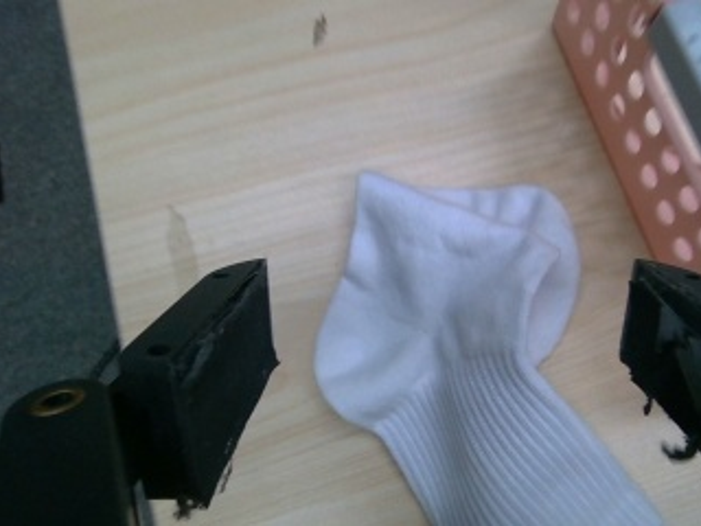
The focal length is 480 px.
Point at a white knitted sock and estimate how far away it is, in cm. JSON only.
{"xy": [450, 305], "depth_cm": 17.6}
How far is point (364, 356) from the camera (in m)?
0.18
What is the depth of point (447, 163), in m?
0.20
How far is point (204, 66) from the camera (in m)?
0.21
